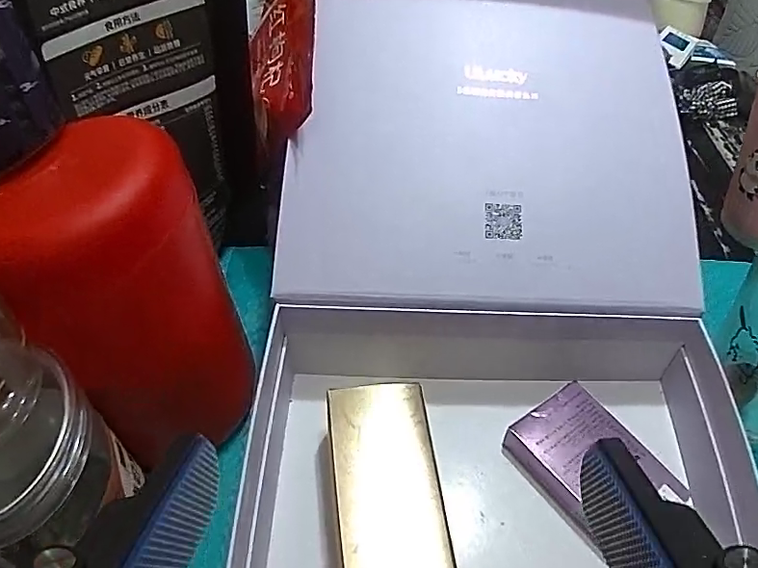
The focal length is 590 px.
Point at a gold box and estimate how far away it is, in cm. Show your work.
Pixel: (393, 530)
Opposite edges: (335, 503), (441, 492)
Size in pixels = √((441 − 335)² + (503 − 492)²) = 107 px
Actual size ≈ 4.3 cm
Distance = focal length × actual size ÷ size in pixels = 590 × 4.3 ÷ 107 = 23.7 cm
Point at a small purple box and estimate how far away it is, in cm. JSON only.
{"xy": [548, 439], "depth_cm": 27.6}
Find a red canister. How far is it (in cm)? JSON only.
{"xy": [93, 244], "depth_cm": 18.6}
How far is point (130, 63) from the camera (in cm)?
25.9
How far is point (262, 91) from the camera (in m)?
0.335
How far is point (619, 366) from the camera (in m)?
0.308
